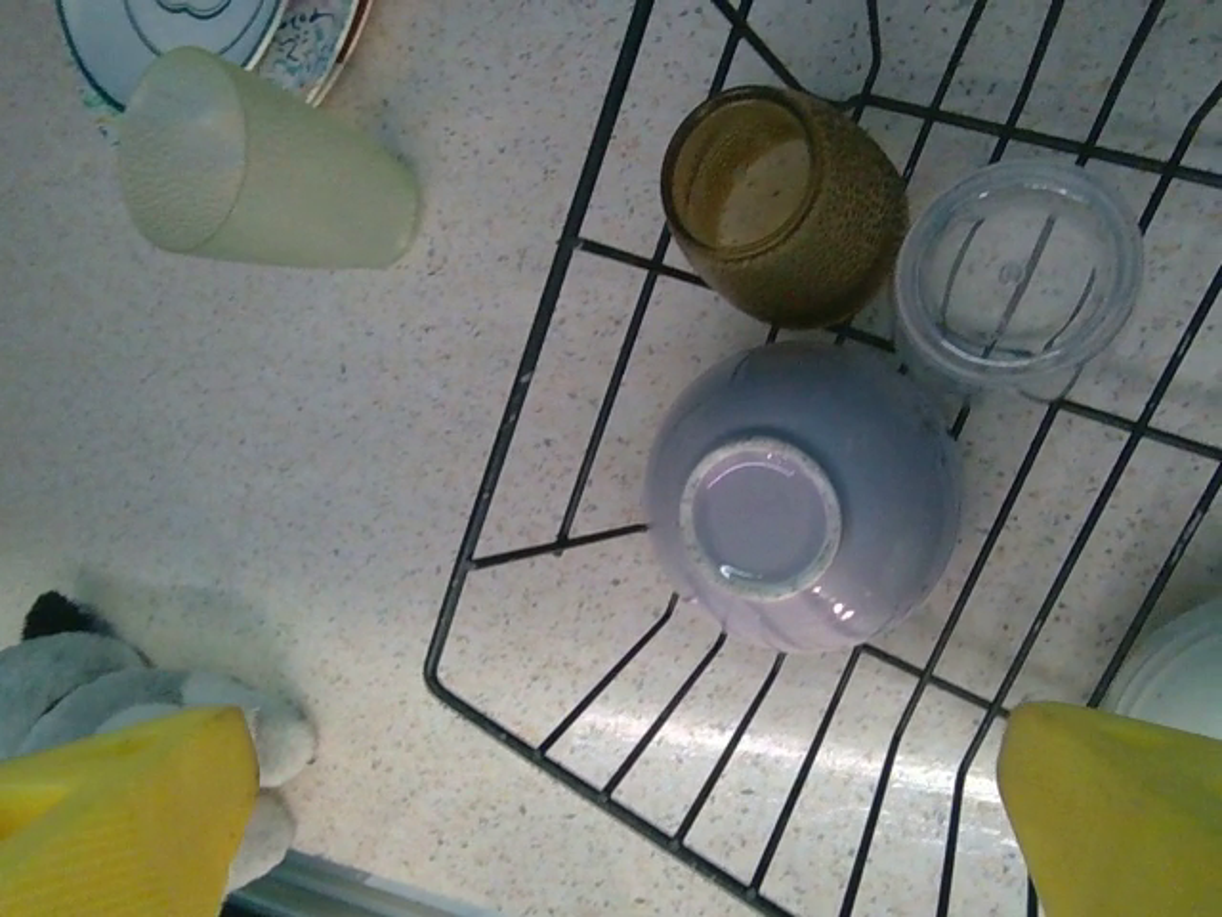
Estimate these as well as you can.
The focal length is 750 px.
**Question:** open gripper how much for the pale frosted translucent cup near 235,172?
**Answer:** 72 millimetres

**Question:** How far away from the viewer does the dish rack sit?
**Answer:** 246 millimetres

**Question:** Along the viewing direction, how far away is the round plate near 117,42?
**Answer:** 433 millimetres

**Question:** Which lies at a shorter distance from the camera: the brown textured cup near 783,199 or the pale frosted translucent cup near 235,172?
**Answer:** the brown textured cup

